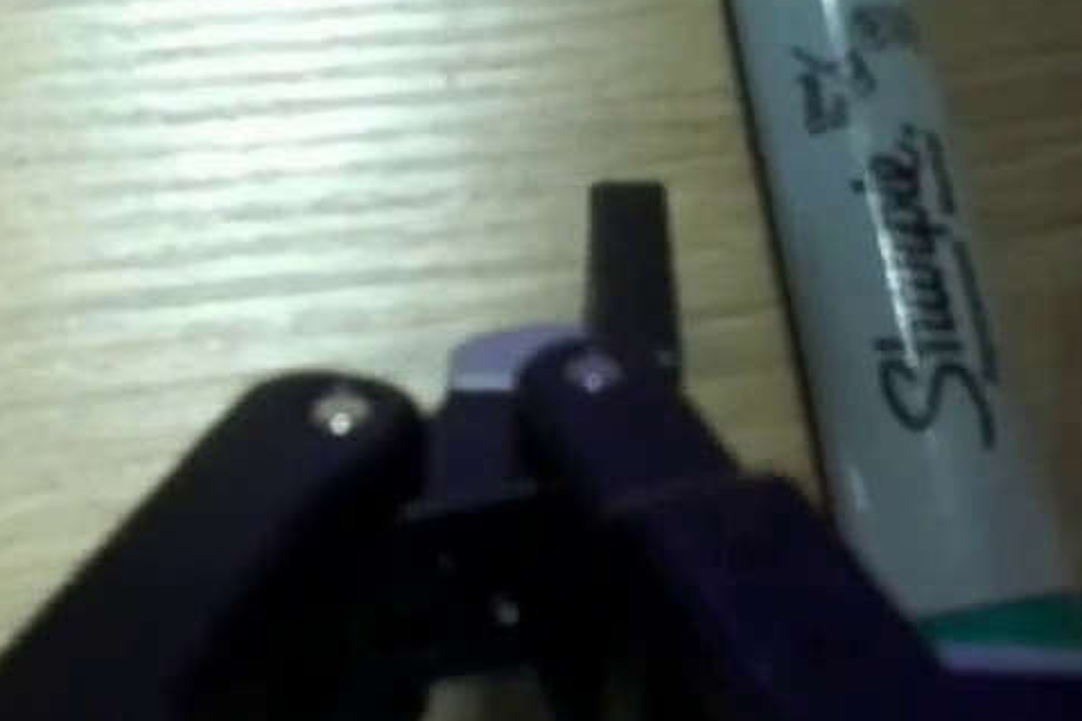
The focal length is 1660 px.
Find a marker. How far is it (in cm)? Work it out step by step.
Location: (943, 502)
Endpoints: (780, 272), (967, 219)
Size in the image = sqrt((967 - 780)**2 + (272 - 219)**2) = 194 px
Real size ~ 2.0 cm
Distance from the camera = focal length * real size / size in the image = 1660 * 2.0 / 194 = 17.1 cm
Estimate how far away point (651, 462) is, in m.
0.112
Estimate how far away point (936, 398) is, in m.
0.167
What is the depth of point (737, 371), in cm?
17.9
